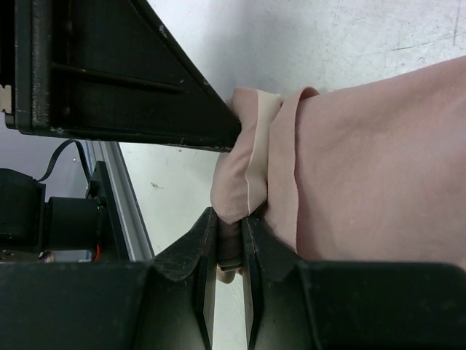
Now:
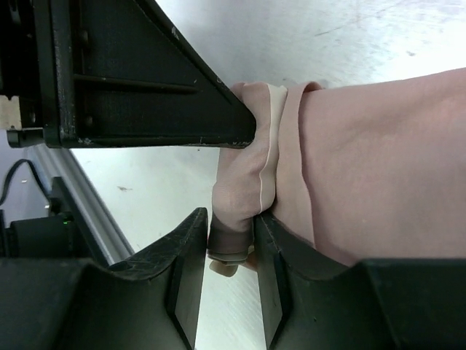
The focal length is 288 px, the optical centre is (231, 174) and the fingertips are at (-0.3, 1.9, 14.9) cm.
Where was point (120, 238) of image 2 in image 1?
[145, 233]
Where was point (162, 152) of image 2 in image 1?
[193, 154]
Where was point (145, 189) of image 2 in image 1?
[175, 190]
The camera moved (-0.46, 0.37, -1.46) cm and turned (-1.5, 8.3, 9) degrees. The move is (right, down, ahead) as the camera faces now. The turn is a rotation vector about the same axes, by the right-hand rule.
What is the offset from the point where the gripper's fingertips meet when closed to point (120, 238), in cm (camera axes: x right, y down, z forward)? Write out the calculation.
Match in image 1: (145, 233)
Lens distortion: small, but there's too little parallax to triangulate reliably
Estimated depth: about 27.3 cm
Right of the camera = (x - centre x) * depth / focal length = (120 - 231) * 27.3 / 288 = -10.5 cm
Down from the camera = (y - centre y) * depth / focal length = (238 - 174) * 27.3 / 288 = 6.1 cm
Offset = (right, down, depth) - fingertips = (-10.5, 6.1, 27.3) - (-0.3, 1.9, 14.9) = (-10.2, 4.2, 12.4) cm
If I closed now, would that point be between the fingertips? no
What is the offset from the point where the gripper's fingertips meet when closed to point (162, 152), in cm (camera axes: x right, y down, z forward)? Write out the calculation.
Match in image 1: (193, 154)
Lens distortion: small, but there's too little parallax to triangulate reliably
Estimated depth: about 21.8 cm
Right of the camera = (x - centre x) * depth / focal length = (162 - 231) * 21.8 / 288 = -5.2 cm
Down from the camera = (y - centre y) * depth / focal length = (152 - 174) * 21.8 / 288 = -1.7 cm
Offset = (right, down, depth) - fingertips = (-5.2, -1.7, 21.8) - (-0.3, 1.9, 14.9) = (-4.9, -3.6, 6.9) cm
If I closed now, would that point be between the fingertips? no
